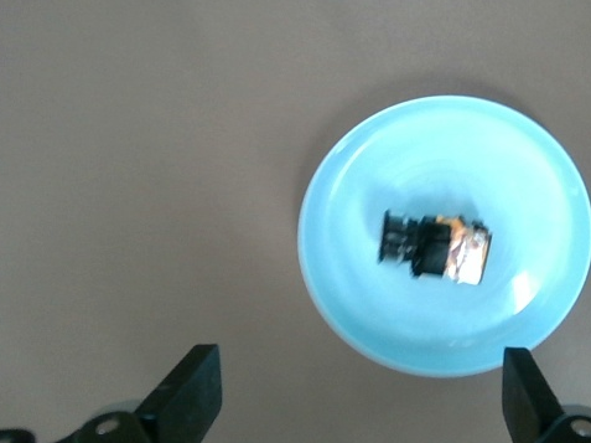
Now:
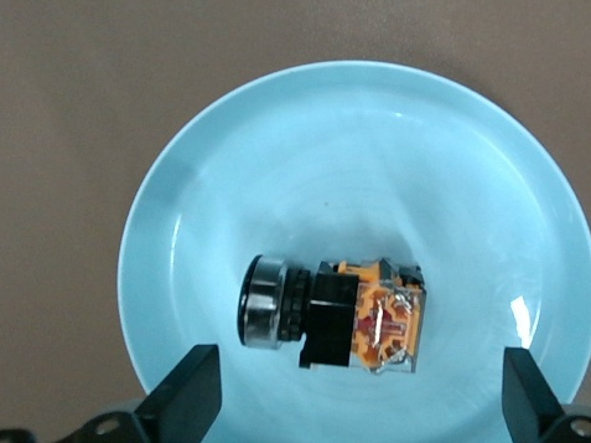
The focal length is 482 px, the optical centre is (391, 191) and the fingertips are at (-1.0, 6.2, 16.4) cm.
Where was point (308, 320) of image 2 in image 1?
[421, 249]
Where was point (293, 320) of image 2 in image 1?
[411, 249]
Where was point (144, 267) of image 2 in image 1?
[314, 214]
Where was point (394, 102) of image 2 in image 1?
[477, 119]
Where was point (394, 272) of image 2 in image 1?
[469, 223]
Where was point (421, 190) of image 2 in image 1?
[488, 175]
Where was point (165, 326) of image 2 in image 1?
[322, 252]
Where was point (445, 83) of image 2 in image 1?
[513, 113]
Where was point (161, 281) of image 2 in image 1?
[321, 223]
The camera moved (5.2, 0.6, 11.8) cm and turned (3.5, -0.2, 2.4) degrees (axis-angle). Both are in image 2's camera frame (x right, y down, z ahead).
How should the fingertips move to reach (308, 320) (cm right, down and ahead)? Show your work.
In image 1: (421, 249)
Lens distortion: small
Corrected for the turn = (421, 249) rotated by (-3.5, 0.2, -2.4) degrees = (426, 278)
Disparity in x = 426 - 308 = 118 px
Pixels from centre = 426 - 391 = 35 px
Depth = (focal length * move right - pixels from centre * move ahead) / disparity = (482 * 5.2 - 35 * 11.8) / 118 = (2506.4 - 413) / 118 = 2093.4 / 118 = 17.7 cm
Right of the camera = (x - centre x) * depth / focal length = (308 - 391) * 17.7 / 482 = -3.0 cm
Down from the camera = (y - centre y) * depth / focal length = (320 - 191) * 17.7 / 482 = 4.7 cm
From the fingertips = (right, down, depth) - fingertips = (-3.0, 4.7, 17.7) - (-1.0, 6.2, 16.4) = (-2.0, -1.5, 1.3) cm
Would the fingertips close on that exact spot? maybe
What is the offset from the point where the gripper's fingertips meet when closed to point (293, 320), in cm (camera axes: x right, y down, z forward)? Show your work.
In image 1: (411, 249)
Lens distortion: small
Corrected for the turn = (411, 249) rotated by (-3.5, 0.2, -2.4) degrees = (416, 278)
Disparity in x = 416 - 293 = 123 px
Pixels from centre = 416 - 391 = 25 px
Depth = (focal length * move right - pixels from centre * move ahead) / disparity = (482 * 5.2 - 25 * 11.8) / 123 = (2506.4 - 295) / 123 = 2211.4 / 123 = 18.0 cm
Right of the camera = (x - centre x) * depth / focal length = (293 - 391) * 18.0 / 482 = -3.7 cm
Down from the camera = (y - centre y) * depth / focal length = (320 - 191) * 18.0 / 482 = 4.8 cm
From the fingertips = (right, down, depth) - fingertips = (-3.7, 4.8, 18.0) - (-1.0, 6.2, 16.4) = (-2.7, -1.4, 1.6) cm
Would the fingertips close on that exact spot? no
